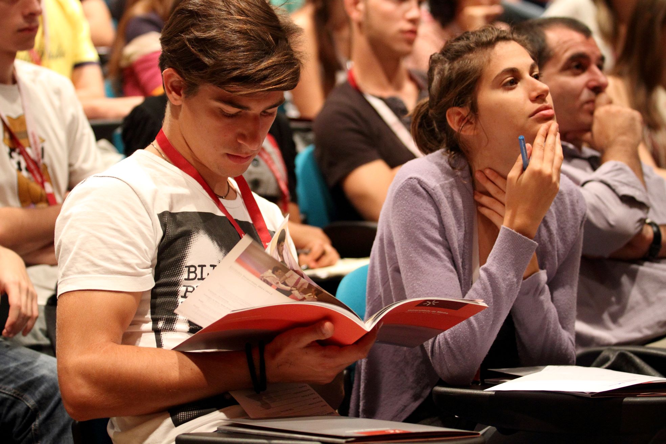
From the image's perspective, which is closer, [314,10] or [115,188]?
[115,188]

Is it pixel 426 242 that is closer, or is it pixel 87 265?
pixel 87 265

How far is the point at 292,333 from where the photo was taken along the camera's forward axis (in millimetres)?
2320

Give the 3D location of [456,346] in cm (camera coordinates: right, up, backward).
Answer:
(25, -25, -266)

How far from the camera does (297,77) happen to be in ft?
8.39

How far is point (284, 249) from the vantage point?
2324 millimetres

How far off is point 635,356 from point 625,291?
25.0 inches

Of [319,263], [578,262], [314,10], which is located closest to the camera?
[578,262]

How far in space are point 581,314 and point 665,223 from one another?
1.97ft

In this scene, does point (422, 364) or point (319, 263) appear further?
point (319, 263)

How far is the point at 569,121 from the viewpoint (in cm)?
432

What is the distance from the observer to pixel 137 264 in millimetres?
2260

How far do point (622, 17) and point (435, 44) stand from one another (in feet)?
3.56

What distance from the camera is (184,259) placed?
2426 mm

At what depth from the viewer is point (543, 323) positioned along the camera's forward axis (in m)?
2.88

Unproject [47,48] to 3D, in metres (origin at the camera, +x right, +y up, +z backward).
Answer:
(-1.20, 0.73, -5.45)

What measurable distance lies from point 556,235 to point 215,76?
105cm

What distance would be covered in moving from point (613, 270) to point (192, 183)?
1737mm

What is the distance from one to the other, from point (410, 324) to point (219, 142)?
51 cm

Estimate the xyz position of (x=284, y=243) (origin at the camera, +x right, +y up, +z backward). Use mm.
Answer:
(-88, -39, -2371)

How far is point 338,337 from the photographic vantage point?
2371 mm

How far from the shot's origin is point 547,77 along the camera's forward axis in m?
4.22

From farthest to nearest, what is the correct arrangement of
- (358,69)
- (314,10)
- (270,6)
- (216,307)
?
(314,10)
(358,69)
(270,6)
(216,307)
